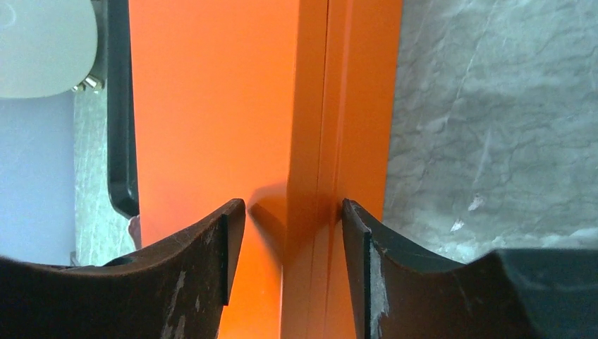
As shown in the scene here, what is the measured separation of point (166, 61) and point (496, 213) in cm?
21.1

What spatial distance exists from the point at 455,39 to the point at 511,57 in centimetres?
2.8

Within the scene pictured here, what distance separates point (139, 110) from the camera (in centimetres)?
23.6

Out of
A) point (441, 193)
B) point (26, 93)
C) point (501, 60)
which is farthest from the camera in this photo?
point (26, 93)

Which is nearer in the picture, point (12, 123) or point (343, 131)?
point (343, 131)

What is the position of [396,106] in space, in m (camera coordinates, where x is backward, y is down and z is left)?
(-0.177, -0.036, -0.053)

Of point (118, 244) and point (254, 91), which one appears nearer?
point (254, 91)

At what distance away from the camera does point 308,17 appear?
0.406ft

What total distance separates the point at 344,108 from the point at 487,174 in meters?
0.077

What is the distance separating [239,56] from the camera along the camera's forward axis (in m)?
0.147

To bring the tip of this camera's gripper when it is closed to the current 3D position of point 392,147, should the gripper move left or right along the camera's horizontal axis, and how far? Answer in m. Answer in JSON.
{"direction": "right", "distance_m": 0.057}

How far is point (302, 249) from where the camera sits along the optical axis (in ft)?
0.463

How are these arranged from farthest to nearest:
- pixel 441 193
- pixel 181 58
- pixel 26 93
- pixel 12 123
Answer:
pixel 12 123 → pixel 26 93 → pixel 181 58 → pixel 441 193

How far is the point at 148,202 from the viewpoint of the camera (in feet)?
0.778

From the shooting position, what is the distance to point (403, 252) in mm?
83

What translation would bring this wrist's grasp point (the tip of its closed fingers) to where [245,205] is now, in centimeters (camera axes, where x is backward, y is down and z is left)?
(-0.4, 0.0, 2.4)

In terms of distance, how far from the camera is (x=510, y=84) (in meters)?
0.140

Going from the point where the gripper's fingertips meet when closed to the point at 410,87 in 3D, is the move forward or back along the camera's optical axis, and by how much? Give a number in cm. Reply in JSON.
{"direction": "forward", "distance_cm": 2.2}

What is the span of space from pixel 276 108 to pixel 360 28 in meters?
0.055

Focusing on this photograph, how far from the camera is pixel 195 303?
0.090 m

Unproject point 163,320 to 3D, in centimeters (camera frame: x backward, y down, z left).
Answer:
(-6.9, 3.5, 3.2)

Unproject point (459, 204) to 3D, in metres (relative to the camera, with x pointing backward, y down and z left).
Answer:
(-0.157, 0.019, -0.080)

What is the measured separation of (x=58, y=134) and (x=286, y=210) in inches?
30.74

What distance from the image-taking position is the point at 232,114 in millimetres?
156

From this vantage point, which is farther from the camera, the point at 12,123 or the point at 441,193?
the point at 12,123

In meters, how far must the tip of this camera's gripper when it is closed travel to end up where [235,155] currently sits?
0.040

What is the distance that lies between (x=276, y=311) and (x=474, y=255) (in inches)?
4.01
